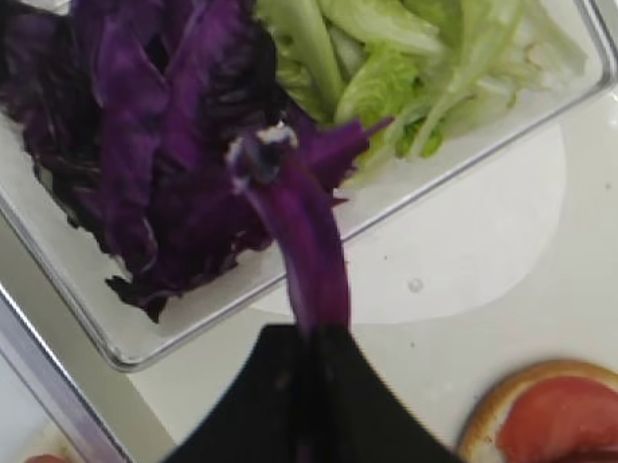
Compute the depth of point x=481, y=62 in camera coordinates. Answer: I'd estimate 215 mm.
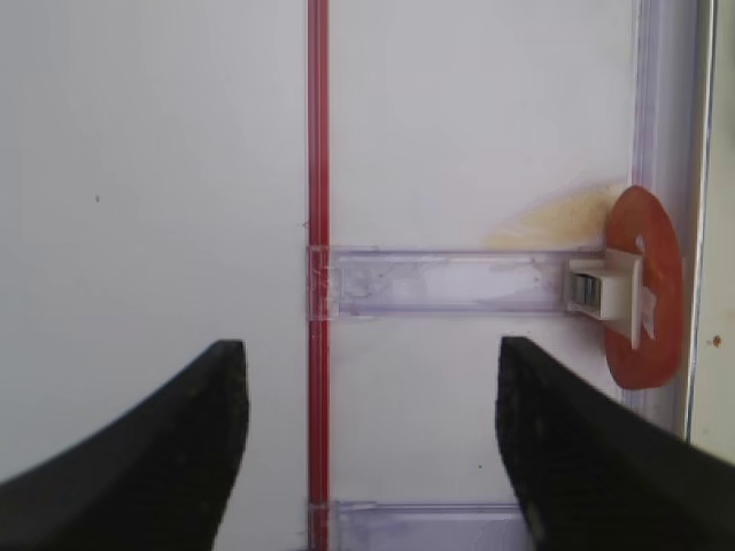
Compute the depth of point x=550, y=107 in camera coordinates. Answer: I'd estimate 285 mm.
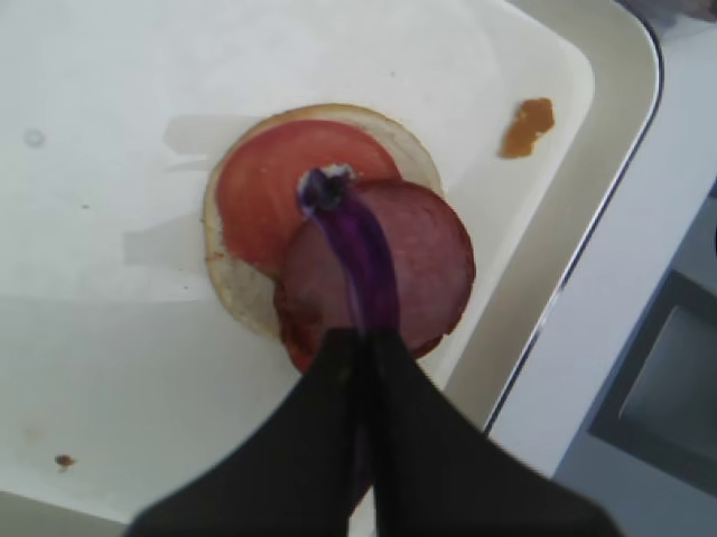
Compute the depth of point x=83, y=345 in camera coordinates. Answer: I'd estimate 190 mm.
